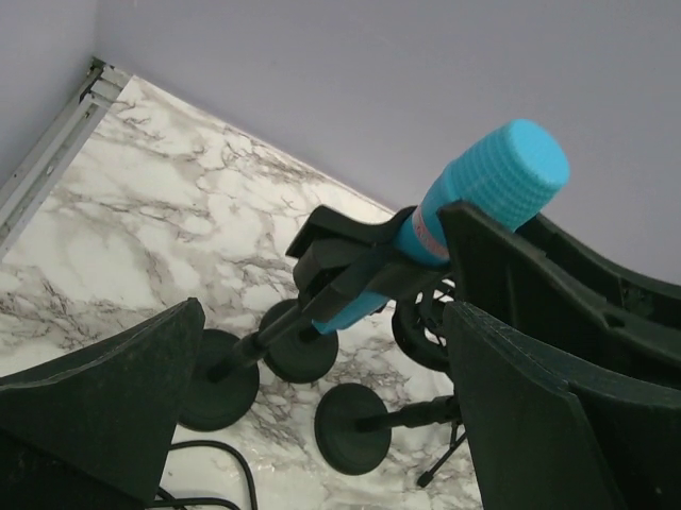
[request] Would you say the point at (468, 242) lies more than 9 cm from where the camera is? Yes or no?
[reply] yes
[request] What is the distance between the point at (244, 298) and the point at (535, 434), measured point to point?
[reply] 47.1 cm
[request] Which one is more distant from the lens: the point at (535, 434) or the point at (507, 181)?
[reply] the point at (507, 181)
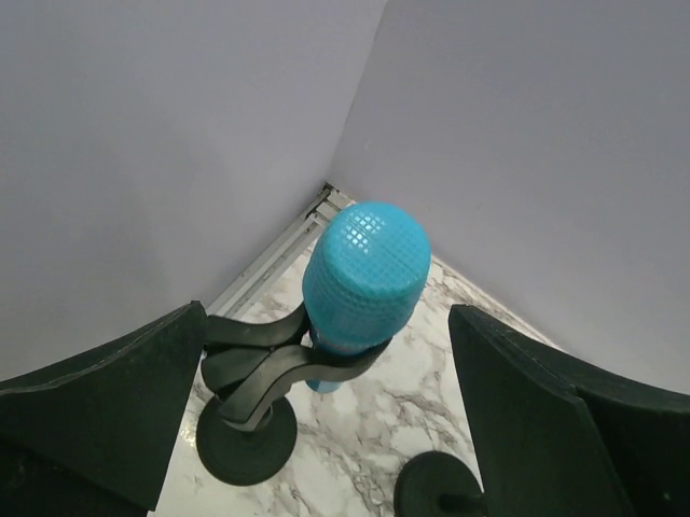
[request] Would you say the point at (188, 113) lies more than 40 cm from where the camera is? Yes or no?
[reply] no
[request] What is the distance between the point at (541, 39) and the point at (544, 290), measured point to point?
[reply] 33.5 cm
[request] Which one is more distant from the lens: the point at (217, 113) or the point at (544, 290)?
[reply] the point at (544, 290)
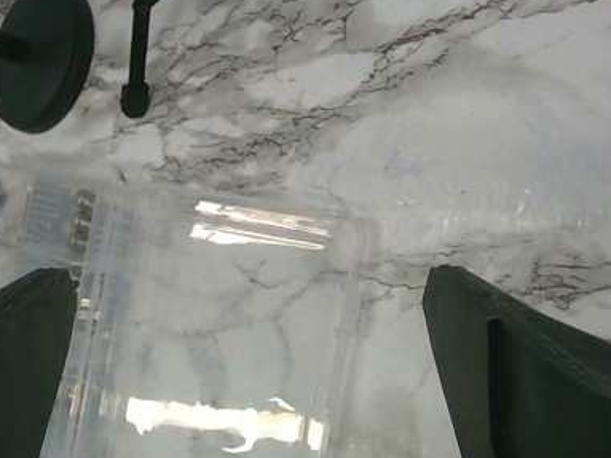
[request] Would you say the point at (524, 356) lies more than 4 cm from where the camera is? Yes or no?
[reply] yes
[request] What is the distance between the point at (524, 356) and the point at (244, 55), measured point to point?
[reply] 27.1 cm
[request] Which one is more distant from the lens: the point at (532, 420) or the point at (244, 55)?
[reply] the point at (244, 55)
